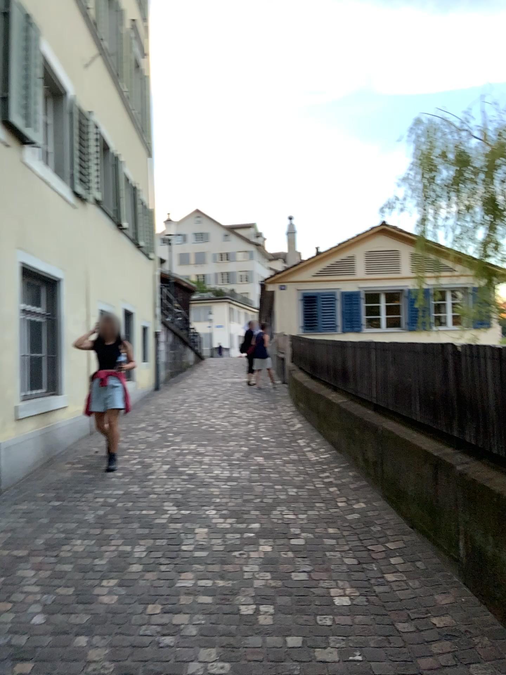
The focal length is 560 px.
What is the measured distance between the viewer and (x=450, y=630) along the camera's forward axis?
271 cm

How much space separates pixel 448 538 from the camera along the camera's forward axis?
128 inches

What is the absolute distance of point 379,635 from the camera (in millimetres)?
2684

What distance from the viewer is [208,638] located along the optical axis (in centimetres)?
266

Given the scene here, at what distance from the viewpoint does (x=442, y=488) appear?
131 inches

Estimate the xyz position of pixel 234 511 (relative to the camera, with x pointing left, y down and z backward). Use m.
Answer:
(0.14, 1.42, -4.41)

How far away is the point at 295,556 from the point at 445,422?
4.16 feet

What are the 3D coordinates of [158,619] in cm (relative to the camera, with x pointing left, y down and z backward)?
(47, 145, -282)

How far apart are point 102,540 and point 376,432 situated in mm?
2330

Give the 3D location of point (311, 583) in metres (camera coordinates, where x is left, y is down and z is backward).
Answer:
(-0.34, 1.44, -3.21)

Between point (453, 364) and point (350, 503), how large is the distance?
5.54 ft

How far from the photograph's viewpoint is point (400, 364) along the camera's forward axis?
4.30m

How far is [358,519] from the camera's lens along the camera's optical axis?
4.17 m

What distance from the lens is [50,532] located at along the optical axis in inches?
157

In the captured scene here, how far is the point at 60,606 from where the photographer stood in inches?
116
